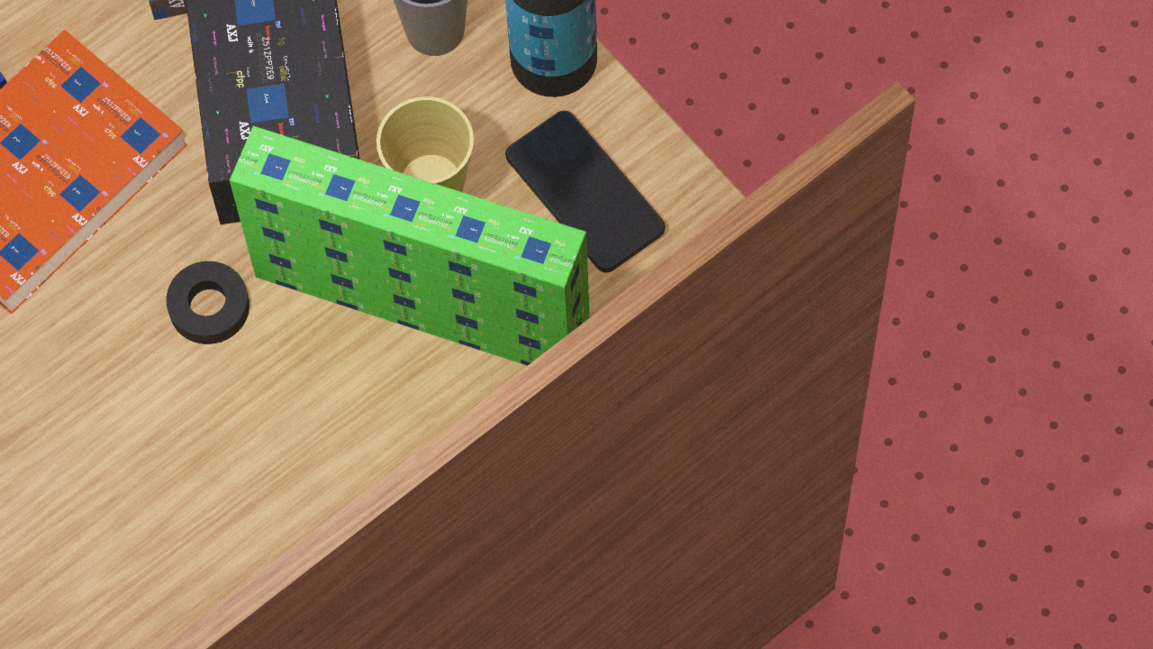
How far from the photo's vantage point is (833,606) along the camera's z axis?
351.0cm

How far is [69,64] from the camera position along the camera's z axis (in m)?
2.921

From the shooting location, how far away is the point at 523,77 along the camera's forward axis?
292.0 cm

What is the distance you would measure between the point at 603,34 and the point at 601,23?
14 mm

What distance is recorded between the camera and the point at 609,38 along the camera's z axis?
3.767 metres

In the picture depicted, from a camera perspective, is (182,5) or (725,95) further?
(725,95)

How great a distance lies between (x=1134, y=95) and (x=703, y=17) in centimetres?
48.3

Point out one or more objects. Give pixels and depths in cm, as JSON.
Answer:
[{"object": "box", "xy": [409, 249], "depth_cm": 269.2}, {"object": "phone", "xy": [585, 190], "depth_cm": 289.0}]

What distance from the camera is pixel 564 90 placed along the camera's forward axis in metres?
2.925

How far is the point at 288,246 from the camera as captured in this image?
9.121 feet

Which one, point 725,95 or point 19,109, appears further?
point 725,95

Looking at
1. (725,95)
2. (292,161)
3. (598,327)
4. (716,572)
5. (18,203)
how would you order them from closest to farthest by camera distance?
(598,327), (292,161), (18,203), (716,572), (725,95)

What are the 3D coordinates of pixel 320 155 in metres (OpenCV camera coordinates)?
(-0.204, -0.135, 2.699)

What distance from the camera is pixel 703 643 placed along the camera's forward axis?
330.1cm

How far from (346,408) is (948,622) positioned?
3.012ft

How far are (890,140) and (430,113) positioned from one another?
510mm

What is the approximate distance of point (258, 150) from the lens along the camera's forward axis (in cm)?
270.2

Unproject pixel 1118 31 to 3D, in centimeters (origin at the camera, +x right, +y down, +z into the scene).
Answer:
(60.1, -32.4, 375.8)
